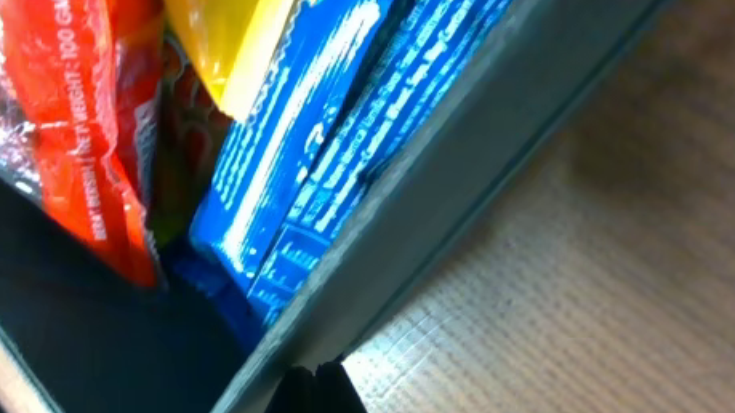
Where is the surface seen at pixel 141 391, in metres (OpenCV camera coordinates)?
(-0.055, 0.045, 0.120)

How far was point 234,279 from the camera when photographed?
0.14 meters

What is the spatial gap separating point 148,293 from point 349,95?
3.38 inches

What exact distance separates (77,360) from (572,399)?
0.12m

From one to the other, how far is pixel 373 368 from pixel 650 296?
8.0 centimetres

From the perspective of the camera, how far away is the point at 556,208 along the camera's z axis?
4.97 inches

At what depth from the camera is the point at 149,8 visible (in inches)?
3.85

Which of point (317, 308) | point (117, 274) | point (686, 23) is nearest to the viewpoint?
point (317, 308)

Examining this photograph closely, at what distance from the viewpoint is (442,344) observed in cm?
15.0

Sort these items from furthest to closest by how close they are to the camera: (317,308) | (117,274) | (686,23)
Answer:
(117,274) > (686,23) > (317,308)

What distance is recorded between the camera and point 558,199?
0.12 meters

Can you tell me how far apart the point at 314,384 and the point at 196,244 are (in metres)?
0.07

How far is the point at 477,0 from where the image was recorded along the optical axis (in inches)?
3.30

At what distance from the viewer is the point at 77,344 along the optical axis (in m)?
0.12

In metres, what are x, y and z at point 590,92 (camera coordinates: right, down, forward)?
(0.047, -0.024, 0.116)

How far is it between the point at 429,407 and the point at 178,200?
96 mm

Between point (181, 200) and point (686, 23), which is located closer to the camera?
point (686, 23)

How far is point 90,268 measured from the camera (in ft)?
0.44

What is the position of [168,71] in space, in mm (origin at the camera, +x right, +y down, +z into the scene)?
(-47, -32, 120)

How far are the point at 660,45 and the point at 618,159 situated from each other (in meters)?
0.02

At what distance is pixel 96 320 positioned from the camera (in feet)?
0.41

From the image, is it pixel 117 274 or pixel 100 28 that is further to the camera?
pixel 117 274

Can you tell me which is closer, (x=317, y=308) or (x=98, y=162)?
(x=317, y=308)
